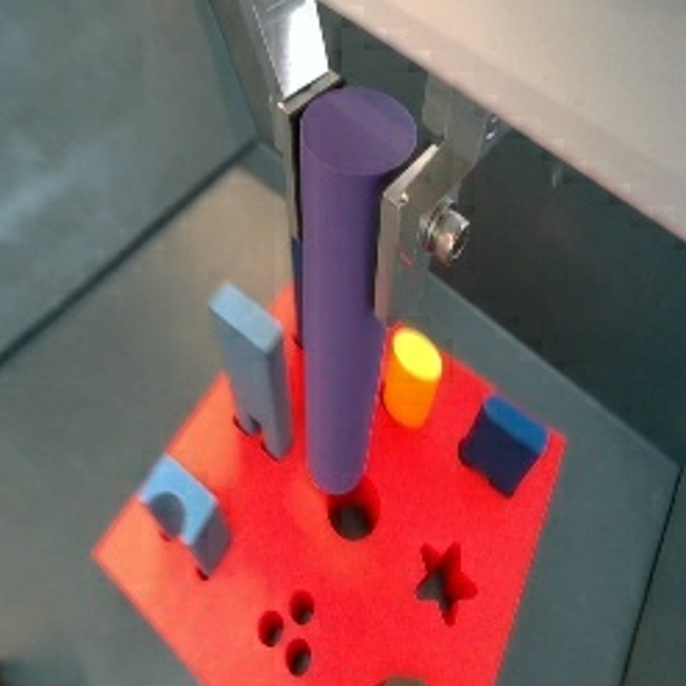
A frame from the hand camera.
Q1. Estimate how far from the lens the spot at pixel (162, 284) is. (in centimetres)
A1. 42.4 centimetres.

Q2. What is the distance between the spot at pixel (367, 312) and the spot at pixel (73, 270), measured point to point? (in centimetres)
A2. The distance is about 36.8 centimetres.

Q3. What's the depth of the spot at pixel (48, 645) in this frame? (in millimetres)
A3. That's 288 millimetres.

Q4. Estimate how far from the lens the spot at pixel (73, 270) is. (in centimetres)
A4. It's about 40.7 centimetres away.

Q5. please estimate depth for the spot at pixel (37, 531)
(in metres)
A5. 0.318 metres from the camera.

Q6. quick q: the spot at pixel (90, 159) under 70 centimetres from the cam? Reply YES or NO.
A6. YES

